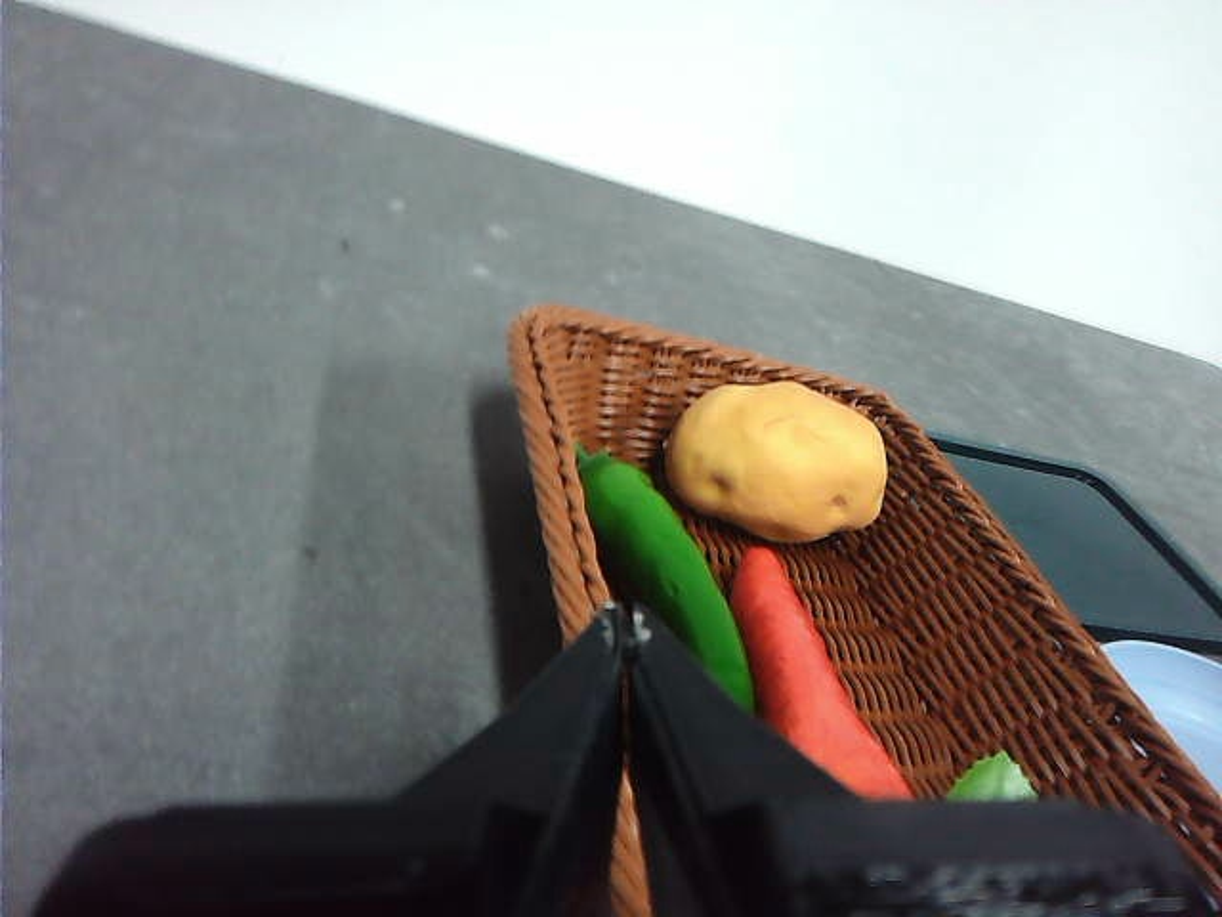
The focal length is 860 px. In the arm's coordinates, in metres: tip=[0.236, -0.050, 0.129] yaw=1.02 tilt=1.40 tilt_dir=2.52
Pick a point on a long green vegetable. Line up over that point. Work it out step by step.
Long green vegetable: at (659, 554)
Spot straight below the gripper: below the image
Gap right in the image ≈ 0.041 m
Gap up in the image ≈ 0.139 m
Image right, in the arm's axes = (cos(yaw), sin(yaw)) = (cos(1.02), sin(1.02)) = (0.523, 0.852)
Image up, in the arm's axes = (-sin(yaw), cos(yaw)) = (-0.852, 0.523)
Move = gap right · image right + gap up · image up = 0.041 · (0.523, 0.852) + 0.139 · (-0.852, 0.523) = (-0.097, 0.108) m
Goal = tip + move = (0.236, -0.050) + (-0.097, 0.108) = (0.139, 0.058) m
Distance to move = √((-0.097)² + 0.108²) = 0.145 m
Already lined up (within 0.02 m)? 0.145 ≥ 0.02, so no
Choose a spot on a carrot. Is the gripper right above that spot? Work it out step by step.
Carrot: at (802, 669)
Spot straight below the gripper: below the image
Gap right in the image ≈ 0.087 m
Gap up in the image ≈ 0.104 m
Image right, in the arm's axes = (cos(yaw), sin(yaw)) = (cos(1.02), sin(1.02)) = (0.523, 0.852)
Image up, in the arm's axes = (-sin(yaw), cos(yaw)) = (-0.852, 0.523)
Move = gap right · image right + gap up · image up = 0.087 · (0.523, 0.852) + 0.104 · (-0.852, 0.523) = (-0.043, 0.129) m
Goal = tip + move = (0.236, -0.050) + (-0.043, 0.129) = (0.193, 0.079) m
Distance to move = √((-0.043)² + 0.129²) = 0.136 m
Lined up (within 0.02 m)? 0.136 ≥ 0.02, so no
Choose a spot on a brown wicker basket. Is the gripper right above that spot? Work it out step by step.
Brown wicker basket: at (539, 430)
Spot straight below the gripper: below the image
Gap right in the image ≈ -0.009 m
Gap up in the image ≈ 0.154 m
Image right, in the arm's axes = (cos(yaw), sin(yaw)) = (cos(1.02), sin(1.02)) = (0.523, 0.852)
Image up, in the arm's axes = (-sin(yaw), cos(yaw)) = (-0.852, 0.523)
Move = gap right · image right + gap up · image up = -0.009 · (0.523, 0.852) + 0.154 · (-0.852, 0.523) = (-0.136, 0.073) m
Goal = tip + move = (0.236, -0.050) + (-0.136, 0.073) = (0.100, 0.023) m
Distance to move = √((-0.136)² + 0.073²) = 0.154 m
Lined up (within 0.02 m)? 0.154 ≥ 0.02, so no
